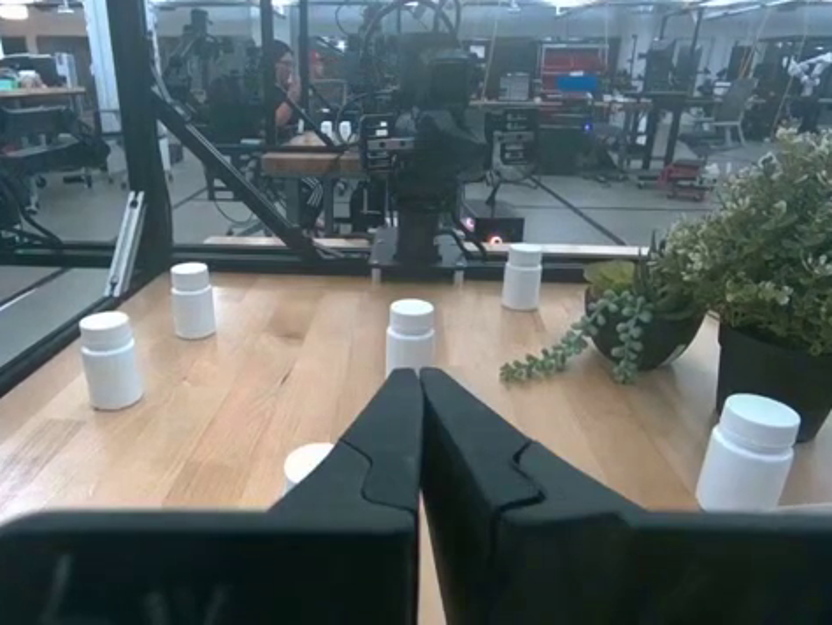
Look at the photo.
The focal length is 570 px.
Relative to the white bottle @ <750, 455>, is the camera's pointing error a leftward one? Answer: Yes
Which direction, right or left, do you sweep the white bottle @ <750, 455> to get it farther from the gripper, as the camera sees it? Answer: Right
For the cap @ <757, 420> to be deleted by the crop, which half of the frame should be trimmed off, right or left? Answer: Right
